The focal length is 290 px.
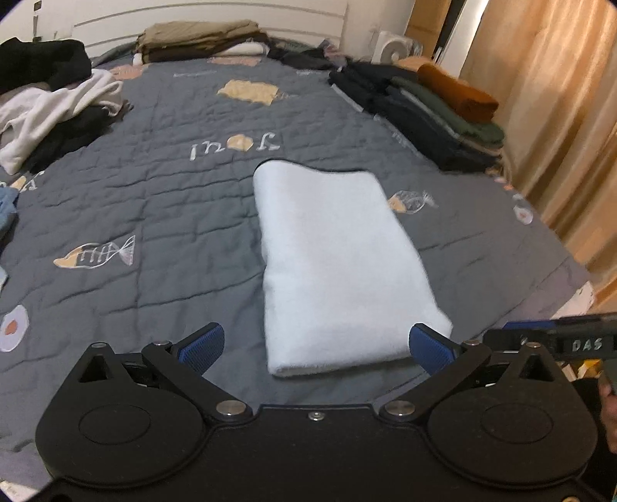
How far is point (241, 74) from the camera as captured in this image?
95.9 cm

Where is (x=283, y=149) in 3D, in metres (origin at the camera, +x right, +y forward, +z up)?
(-0.072, 0.595, 0.227)

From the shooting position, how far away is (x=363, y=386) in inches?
11.98

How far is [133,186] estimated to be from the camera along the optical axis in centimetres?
42.6

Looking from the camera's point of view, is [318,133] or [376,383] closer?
[376,383]

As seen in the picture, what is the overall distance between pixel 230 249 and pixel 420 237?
0.319 meters

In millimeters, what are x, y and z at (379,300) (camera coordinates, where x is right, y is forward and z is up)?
(72, 323, -53)

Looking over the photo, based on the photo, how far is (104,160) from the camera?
0.456 metres

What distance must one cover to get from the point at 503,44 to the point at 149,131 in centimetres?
181.6

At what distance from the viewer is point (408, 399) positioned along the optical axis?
0.064m

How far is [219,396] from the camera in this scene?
2.52 inches

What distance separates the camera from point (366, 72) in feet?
2.829

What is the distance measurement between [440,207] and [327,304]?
40.3 cm

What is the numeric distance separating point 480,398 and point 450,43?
220.8cm

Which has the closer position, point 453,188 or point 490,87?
point 453,188

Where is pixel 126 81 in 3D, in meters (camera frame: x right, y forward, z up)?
(-0.779, 0.828, 0.709)

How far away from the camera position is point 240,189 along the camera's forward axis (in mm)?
482

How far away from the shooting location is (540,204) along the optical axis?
114.3cm

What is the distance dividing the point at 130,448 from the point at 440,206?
0.630 meters

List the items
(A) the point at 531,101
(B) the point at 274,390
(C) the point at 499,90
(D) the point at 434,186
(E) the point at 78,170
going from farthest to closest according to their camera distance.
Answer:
(C) the point at 499,90 > (A) the point at 531,101 > (D) the point at 434,186 > (E) the point at 78,170 > (B) the point at 274,390

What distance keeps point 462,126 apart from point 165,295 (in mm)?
733

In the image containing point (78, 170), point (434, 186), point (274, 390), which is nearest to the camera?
point (274, 390)

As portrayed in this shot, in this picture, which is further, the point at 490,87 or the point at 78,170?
the point at 490,87
